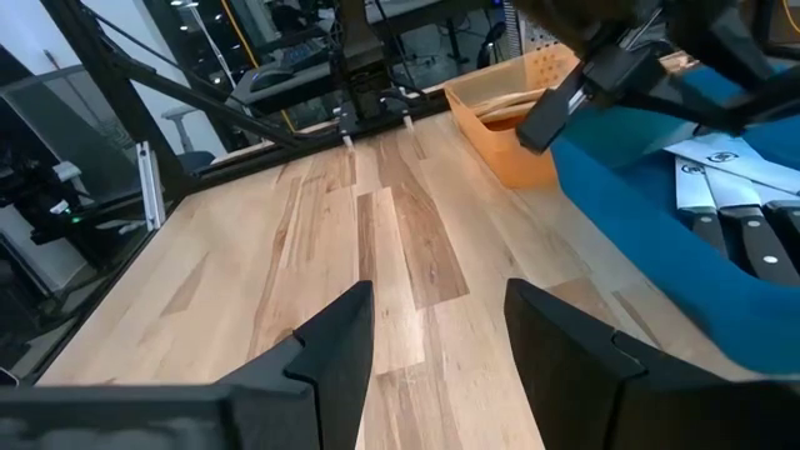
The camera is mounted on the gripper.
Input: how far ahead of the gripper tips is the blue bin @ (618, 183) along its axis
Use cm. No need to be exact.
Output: Estimated 16 centimetres.
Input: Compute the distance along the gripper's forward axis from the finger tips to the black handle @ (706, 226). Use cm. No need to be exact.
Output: Approx. 17 centimetres.
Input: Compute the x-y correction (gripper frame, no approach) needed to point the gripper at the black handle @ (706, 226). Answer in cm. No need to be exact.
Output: It's 20 centimetres right and 4 centimetres down.
